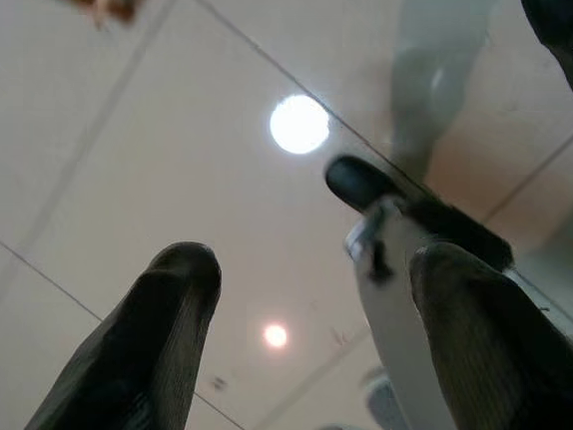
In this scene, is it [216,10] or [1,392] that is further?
[1,392]

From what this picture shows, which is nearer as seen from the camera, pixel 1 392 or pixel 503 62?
pixel 503 62

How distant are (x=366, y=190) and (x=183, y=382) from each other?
56.0 cm

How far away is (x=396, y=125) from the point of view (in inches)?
24.18

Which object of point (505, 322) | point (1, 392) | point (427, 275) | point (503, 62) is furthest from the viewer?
point (1, 392)

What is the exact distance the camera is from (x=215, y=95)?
64.5cm

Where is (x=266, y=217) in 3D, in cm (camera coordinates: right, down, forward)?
(-3.4, 0.6, 69.2)

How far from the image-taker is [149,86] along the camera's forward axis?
2.155 feet

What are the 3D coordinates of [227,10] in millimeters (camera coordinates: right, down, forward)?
(-88, -303, 604)

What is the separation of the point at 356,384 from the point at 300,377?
10.5cm

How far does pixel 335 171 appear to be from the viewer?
63.2 cm

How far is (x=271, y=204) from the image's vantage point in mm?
683

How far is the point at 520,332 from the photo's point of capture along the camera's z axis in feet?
0.21

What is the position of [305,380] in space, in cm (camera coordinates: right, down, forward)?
(3.8, 31.8, 77.0)

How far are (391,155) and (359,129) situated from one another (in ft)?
0.21

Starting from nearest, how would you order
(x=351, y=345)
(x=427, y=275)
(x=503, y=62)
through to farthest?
(x=427, y=275) → (x=503, y=62) → (x=351, y=345)

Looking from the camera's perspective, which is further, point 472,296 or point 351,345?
point 351,345

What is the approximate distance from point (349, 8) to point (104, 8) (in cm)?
37.2

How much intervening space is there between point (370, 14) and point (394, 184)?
0.811 ft

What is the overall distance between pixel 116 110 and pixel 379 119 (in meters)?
0.43

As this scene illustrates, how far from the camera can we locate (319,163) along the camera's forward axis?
65.0 cm

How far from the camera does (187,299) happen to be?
7.5 centimetres

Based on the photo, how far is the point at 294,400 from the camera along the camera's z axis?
2.596ft
